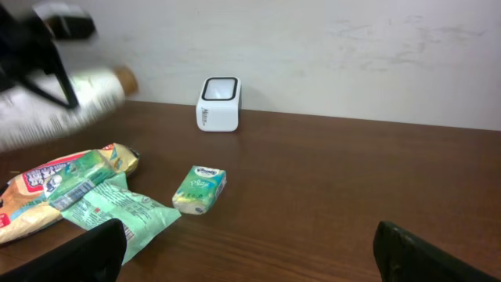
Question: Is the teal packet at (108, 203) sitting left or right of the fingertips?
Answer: left

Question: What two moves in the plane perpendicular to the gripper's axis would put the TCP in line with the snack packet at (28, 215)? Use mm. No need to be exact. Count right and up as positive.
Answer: [-265, -136]

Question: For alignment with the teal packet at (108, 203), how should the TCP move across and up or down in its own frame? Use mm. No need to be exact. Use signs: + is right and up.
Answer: [-167, -121]

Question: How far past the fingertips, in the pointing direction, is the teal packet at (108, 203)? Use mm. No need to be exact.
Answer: 168

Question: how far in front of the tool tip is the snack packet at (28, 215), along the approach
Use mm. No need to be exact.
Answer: 164

